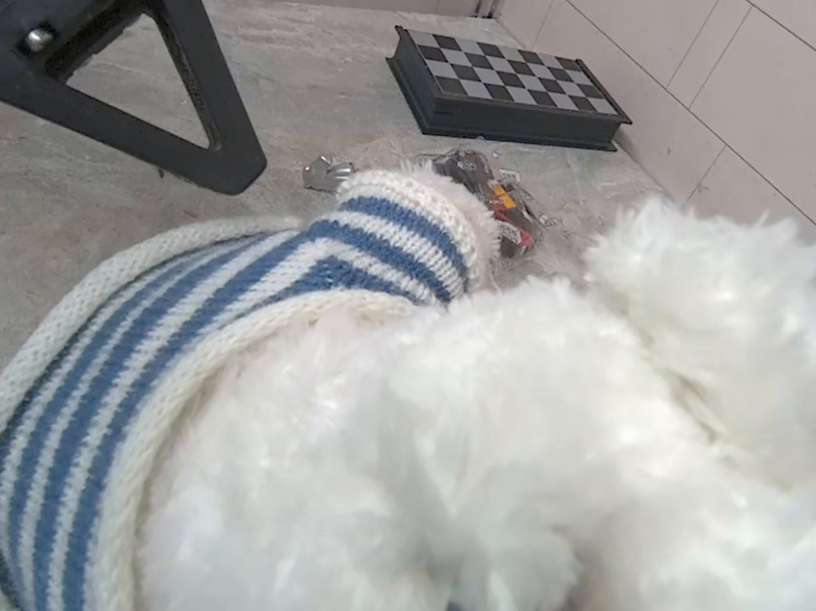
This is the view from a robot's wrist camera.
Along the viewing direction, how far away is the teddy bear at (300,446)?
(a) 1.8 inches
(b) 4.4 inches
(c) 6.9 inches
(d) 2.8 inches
b
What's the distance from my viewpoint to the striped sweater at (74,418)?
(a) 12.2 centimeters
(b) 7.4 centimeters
a
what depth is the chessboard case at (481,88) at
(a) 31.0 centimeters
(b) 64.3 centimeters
b
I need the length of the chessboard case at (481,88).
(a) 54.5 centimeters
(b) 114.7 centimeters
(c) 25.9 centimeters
c
